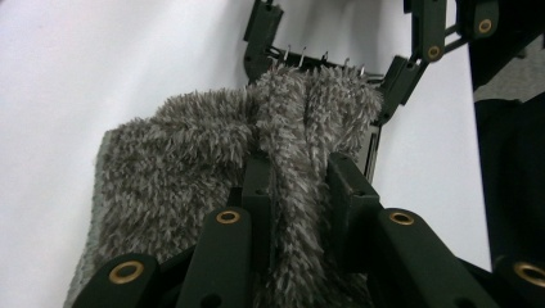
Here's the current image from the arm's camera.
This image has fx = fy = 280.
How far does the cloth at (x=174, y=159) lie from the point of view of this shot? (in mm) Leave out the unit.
103
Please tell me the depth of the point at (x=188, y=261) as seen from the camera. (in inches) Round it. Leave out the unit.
3
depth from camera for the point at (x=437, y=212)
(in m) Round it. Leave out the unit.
0.16
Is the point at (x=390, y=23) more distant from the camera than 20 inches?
no
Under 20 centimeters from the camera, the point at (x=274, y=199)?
yes
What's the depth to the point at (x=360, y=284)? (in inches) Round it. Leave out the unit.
3
